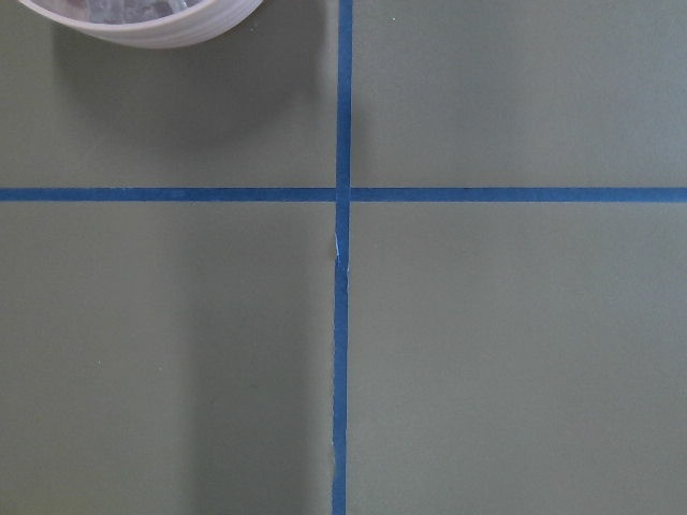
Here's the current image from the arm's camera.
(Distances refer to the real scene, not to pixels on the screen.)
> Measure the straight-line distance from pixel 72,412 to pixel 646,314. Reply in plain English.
Roughly 420 millimetres in a straight line.
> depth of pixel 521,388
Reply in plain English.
The camera is 349 millimetres from pixel 521,388.
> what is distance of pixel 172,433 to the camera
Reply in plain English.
Roughly 364 millimetres from the viewpoint.
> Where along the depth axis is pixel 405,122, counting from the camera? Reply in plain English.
I'd say 353 millimetres.
